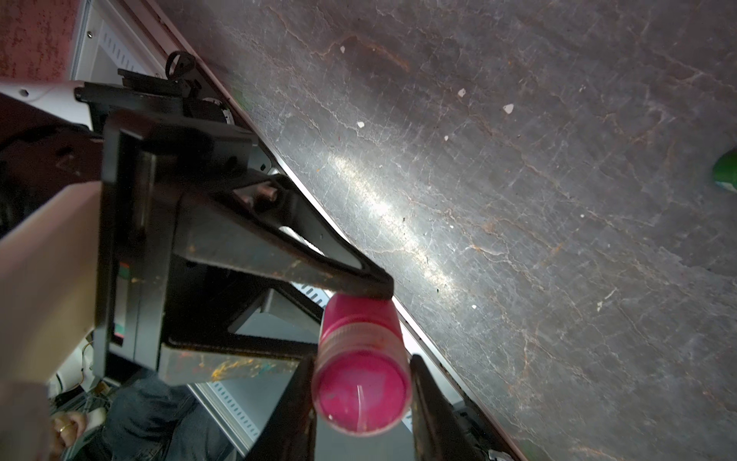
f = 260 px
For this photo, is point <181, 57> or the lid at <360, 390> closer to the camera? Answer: The lid at <360, 390> is closer.
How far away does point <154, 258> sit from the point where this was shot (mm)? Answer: 84 mm from the camera.
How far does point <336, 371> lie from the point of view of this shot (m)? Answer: The camera is 0.08 m from point <336, 371>.
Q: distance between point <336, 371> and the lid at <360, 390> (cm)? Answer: I get 1 cm.
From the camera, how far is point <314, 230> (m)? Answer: 0.13 m, roughly.
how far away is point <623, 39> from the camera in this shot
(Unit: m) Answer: I'd estimate 0.22 m.
